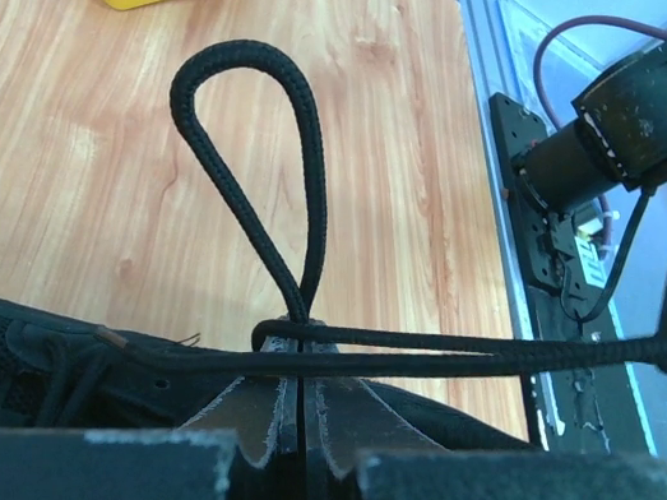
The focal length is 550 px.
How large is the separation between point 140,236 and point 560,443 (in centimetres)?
29.4

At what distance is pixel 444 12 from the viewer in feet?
1.820

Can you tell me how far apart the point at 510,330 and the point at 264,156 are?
206mm

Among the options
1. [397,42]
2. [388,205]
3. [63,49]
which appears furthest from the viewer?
[397,42]

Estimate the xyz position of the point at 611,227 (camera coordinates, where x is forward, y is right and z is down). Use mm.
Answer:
(533, 262, -21)

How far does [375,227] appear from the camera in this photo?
1.152 feet

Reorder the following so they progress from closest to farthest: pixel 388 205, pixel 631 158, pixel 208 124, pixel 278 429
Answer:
pixel 278 429 < pixel 208 124 < pixel 388 205 < pixel 631 158

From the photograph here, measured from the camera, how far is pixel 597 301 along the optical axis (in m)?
0.454

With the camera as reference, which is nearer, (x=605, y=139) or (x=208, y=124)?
(x=208, y=124)

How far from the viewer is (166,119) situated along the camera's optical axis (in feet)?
0.963

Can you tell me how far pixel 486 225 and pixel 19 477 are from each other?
0.419 meters

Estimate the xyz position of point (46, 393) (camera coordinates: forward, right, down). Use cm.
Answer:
(13.0, -7.0, 3.5)

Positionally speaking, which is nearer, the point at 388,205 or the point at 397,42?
the point at 388,205

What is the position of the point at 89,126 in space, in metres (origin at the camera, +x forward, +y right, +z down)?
(0.264, -0.119, -0.060)

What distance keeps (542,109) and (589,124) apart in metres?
0.167

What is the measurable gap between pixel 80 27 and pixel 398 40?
0.897ft

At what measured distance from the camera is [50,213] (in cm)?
23.3

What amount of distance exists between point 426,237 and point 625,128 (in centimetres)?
15.7

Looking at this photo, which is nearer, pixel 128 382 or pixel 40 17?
pixel 128 382

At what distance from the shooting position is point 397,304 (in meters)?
0.332

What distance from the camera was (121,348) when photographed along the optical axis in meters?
0.145

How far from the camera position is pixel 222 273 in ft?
0.887

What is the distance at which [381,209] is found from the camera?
0.362m
